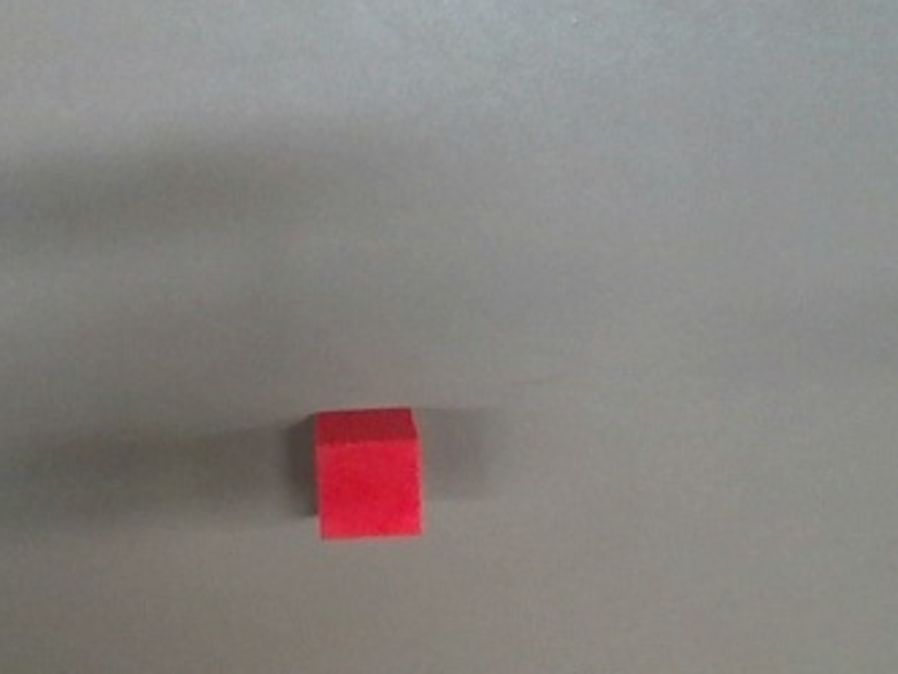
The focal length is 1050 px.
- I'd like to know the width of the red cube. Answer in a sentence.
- Width-wise, the red cube comes in at 34 millimetres.
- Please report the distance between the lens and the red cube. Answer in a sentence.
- The red cube has a depth from the camera of 350 millimetres.
